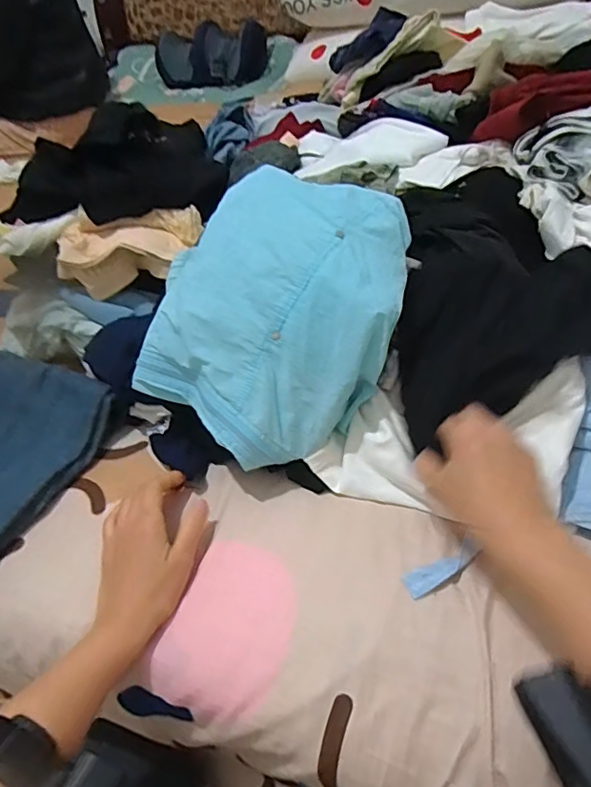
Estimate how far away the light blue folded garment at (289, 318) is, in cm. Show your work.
Opposite edges: (349, 184), (244, 470)
Physical size ≈ 29.1 cm
Size in the image = sqrt((349 - 244)^2 + (470 - 184)^2) = 305 px
Focal length ≈ 540 px
Depth = focal length * physical size / size in the image = 540 * 29.1 / 305 = 51.5 cm
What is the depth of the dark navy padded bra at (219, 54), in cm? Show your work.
Opposite edges: (154, 56), (268, 51)
Physical size ≈ 35.1 cm
Size in the image = sqrt((268 - 154)^2 + (56 - 51)^2) = 114 px
Depth = focal length * physical size / size in the image = 540 * 35.1 / 114 = 166.3 cm
